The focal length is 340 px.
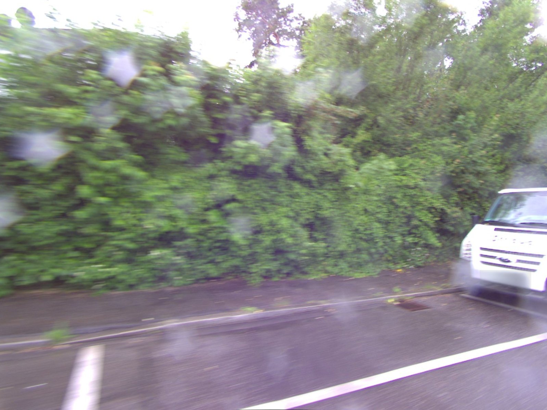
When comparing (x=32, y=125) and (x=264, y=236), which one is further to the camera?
(x=264, y=236)

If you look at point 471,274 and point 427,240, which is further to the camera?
point 427,240

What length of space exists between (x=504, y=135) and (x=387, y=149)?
11.3 feet

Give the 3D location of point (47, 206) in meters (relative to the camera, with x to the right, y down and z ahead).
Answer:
(-3.38, 0.02, 5.07)

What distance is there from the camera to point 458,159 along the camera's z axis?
8.18m

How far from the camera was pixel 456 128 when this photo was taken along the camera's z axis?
9006mm

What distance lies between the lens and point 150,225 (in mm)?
5452

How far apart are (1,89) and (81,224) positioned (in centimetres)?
208

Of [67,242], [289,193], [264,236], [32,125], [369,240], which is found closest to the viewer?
[32,125]

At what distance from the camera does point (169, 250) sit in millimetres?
5771

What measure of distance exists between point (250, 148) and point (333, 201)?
8.33ft

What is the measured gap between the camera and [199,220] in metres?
6.15

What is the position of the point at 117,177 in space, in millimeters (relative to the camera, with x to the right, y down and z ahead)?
(-2425, -417, 5259)

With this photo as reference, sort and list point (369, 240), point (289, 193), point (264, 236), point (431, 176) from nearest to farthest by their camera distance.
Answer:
point (264, 236) < point (289, 193) < point (369, 240) < point (431, 176)

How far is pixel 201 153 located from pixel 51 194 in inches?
105

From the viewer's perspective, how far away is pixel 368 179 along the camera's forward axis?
27.3ft

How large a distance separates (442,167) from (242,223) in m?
5.33

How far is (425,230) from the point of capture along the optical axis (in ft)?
26.5

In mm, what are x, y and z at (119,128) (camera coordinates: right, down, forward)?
(-2477, -1180, 5441)

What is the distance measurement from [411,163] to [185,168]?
5.63m

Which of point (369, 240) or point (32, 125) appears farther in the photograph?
point (369, 240)

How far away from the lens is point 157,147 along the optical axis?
18.5 feet

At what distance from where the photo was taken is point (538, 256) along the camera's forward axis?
4.82m
